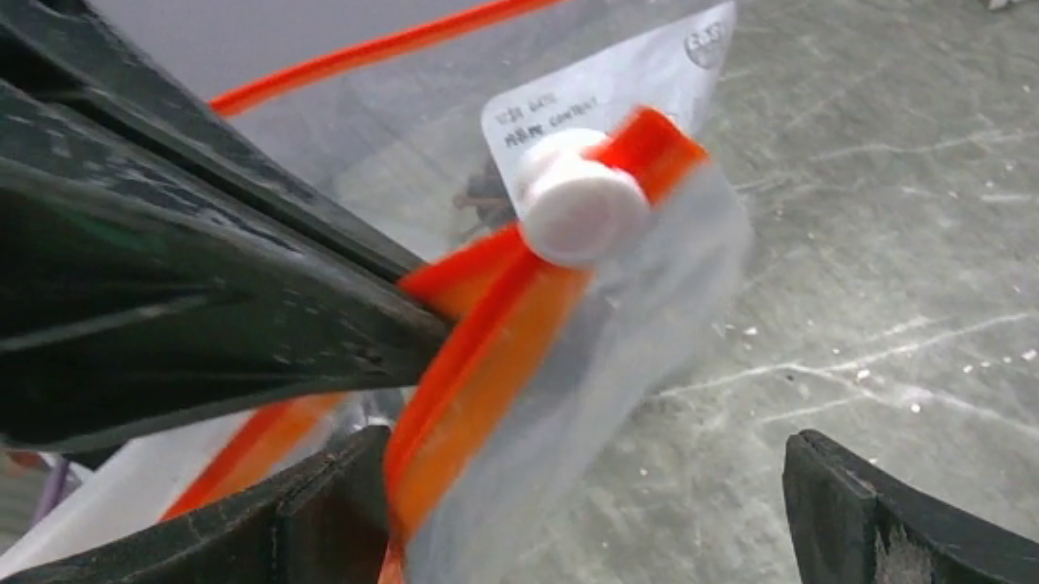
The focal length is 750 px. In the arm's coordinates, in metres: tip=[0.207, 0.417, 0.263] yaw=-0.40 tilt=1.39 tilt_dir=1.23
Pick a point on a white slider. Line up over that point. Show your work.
White slider: at (580, 206)
Going straight down, the gripper lands at: (603, 435)
Offset right in the picture ≈ 0.017 m (measured parallel to the ground, though from here the point appears left of the landing spot)
Offset up in the picture ≈ 0.007 m
Picture right, in the arm's axes = (cos(yaw), sin(yaw)) = (cos(-0.40), sin(-0.40)) = (0.921, -0.389)
Picture up, in the arm's axes = (-sin(yaw), cos(yaw)) = (0.389, 0.921)
Move = offset right × picture right + offset up × picture up = 0.017 × (0.921, -0.389) + 0.007 × (0.389, 0.921) = (0.018, 0.000) m
Goal = tip + move = (0.207, 0.417) + (0.018, 0.000) = (0.225, 0.417) m
Distance to move = √(0.018² + 0.000²) = 0.018 m
Lined up before moving (within 0.02 m)? 0.018 < 0.02, so yes
